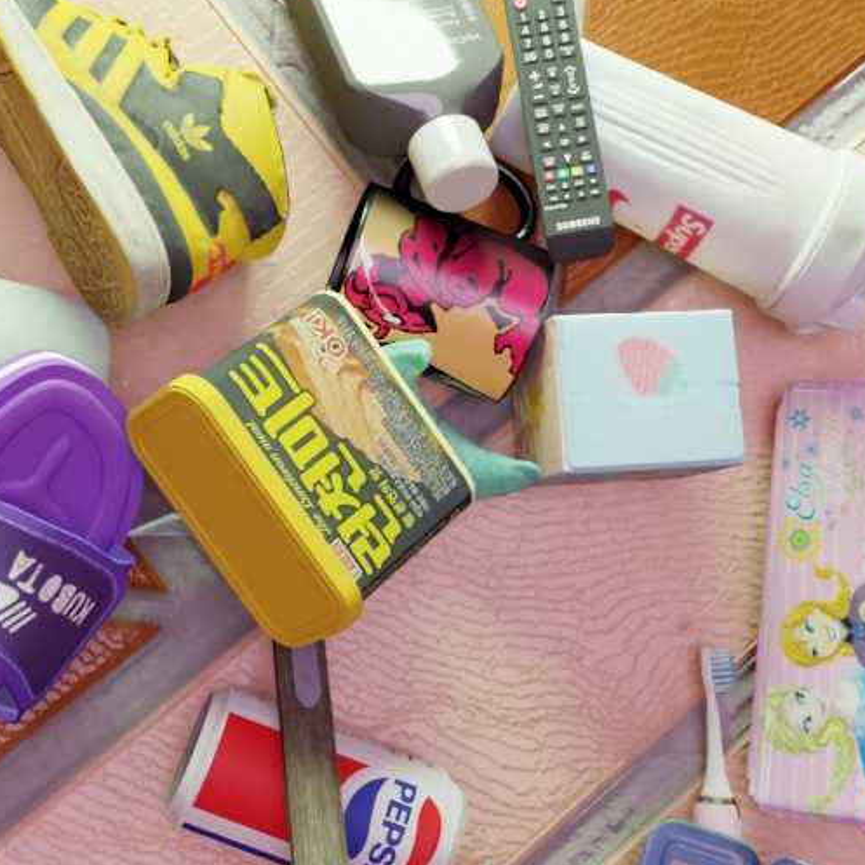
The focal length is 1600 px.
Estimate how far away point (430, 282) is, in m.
0.760
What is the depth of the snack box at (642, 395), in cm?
80.5
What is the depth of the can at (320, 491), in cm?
73.3
